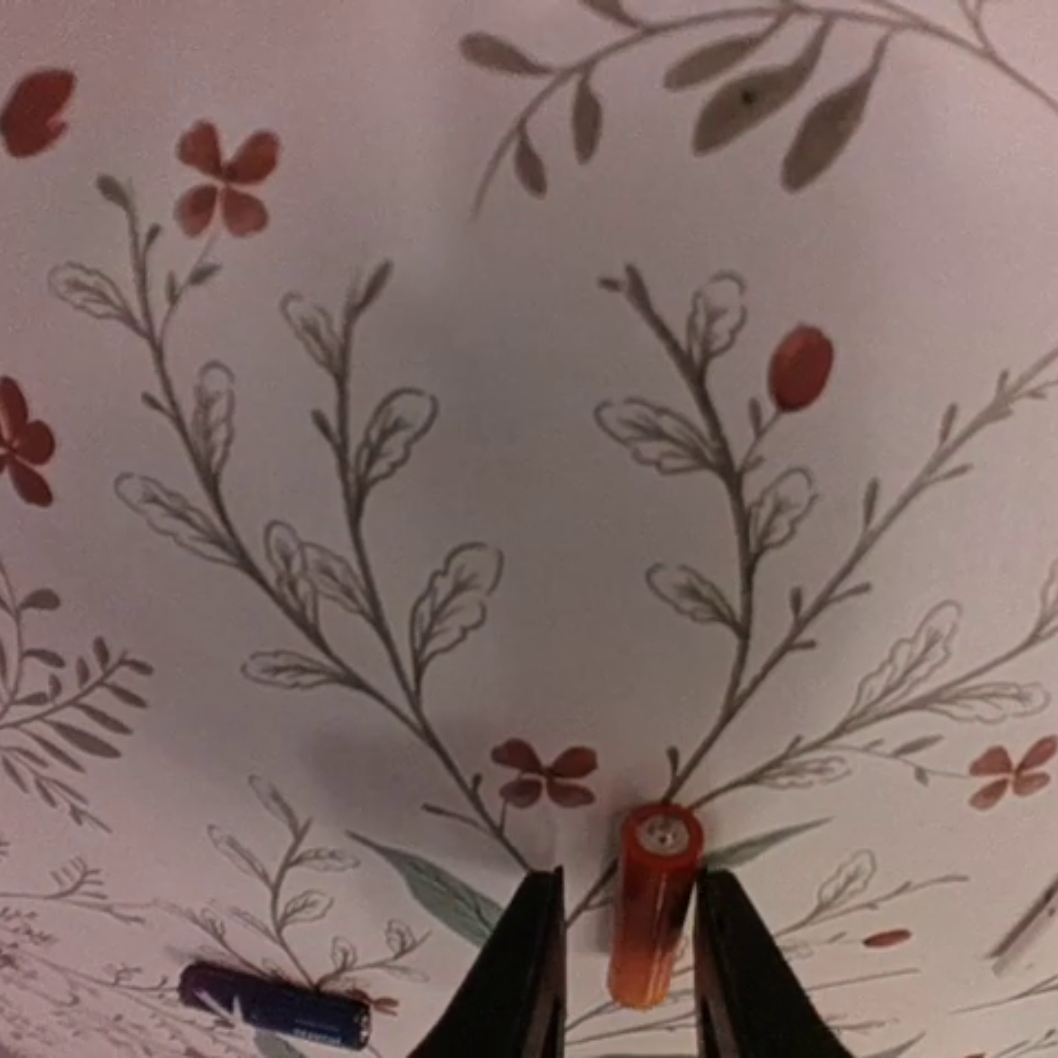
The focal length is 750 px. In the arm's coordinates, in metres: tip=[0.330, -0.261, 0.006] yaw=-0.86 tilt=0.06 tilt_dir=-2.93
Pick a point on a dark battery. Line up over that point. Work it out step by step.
Dark battery: at (278, 1008)
Where the gripper would land: (631, 906)
Error right in the image ≈ -0.073 m
Error up in the image ≈ -0.057 m
Image right, in the arm's axes = (cos(yaw), sin(yaw)) = (cos(-0.86), sin(-0.86)) = (0.652, -0.758)
Image up, in the arm's axes = (-sin(yaw), cos(yaw)) = (0.758, 0.652)
Move = error right × image right + error up × image up = -0.073 × (0.652, -0.758) + (-0.057) × (0.758, 0.652) = (-0.091, 0.018) m
Goal = tip + move = (0.330, -0.261) + (-0.091, 0.018) = (0.239, -0.243) m
Length of the move = √((-0.091)² + 0.018²) = 0.093 m
Lined up before moving (within 0.02 m)? 0.093 ≥ 0.02, so no
